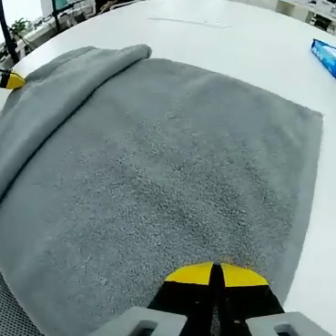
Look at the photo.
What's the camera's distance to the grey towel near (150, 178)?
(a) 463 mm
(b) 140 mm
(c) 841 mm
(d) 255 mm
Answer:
b
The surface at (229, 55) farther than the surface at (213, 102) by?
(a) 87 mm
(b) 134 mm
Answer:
a
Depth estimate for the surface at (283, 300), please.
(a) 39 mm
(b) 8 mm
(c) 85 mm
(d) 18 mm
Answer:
c
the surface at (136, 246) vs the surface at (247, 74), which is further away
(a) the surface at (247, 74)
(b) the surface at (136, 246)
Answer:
a
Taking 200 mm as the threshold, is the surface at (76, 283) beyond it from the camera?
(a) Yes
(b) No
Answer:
b
